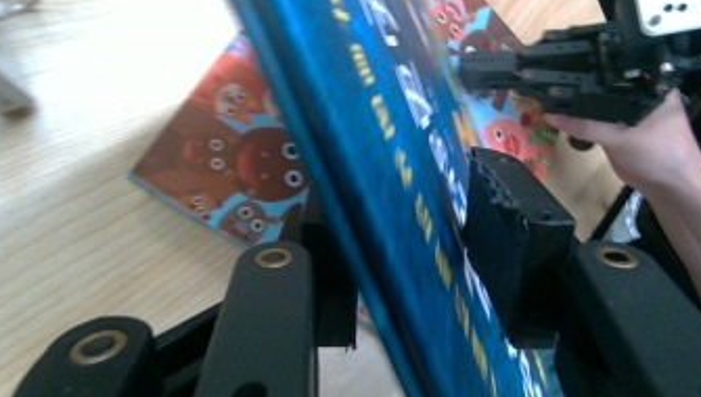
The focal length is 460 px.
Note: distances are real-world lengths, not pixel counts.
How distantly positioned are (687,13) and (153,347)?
0.300 m

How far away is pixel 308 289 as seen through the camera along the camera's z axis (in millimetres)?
68

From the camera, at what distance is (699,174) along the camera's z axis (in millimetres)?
312

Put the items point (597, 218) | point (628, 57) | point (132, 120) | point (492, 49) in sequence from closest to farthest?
point (132, 120) → point (628, 57) → point (492, 49) → point (597, 218)

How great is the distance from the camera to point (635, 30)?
10.14 inches

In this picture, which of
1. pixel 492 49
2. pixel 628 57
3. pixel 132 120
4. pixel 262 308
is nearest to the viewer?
pixel 262 308

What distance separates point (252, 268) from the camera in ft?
0.240

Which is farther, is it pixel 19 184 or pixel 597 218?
pixel 597 218

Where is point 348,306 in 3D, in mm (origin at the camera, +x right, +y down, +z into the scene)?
(0, 20, 86)

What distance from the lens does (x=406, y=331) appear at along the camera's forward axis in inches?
3.42

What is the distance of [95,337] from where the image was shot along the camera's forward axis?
0.061m

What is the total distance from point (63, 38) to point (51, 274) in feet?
0.376

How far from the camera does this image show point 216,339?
59mm

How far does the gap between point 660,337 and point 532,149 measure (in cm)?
34.2

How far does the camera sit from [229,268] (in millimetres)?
258

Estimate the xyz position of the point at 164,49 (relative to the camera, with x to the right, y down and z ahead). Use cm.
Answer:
(-10.1, -8.2, 24.9)

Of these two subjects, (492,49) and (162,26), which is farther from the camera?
(492,49)

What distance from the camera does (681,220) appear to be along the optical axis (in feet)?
1.105

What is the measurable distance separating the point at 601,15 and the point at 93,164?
52.0cm

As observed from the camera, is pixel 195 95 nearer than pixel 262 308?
No

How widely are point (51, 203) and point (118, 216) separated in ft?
0.094

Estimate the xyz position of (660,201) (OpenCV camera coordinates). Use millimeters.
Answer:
(239, 2, 339)
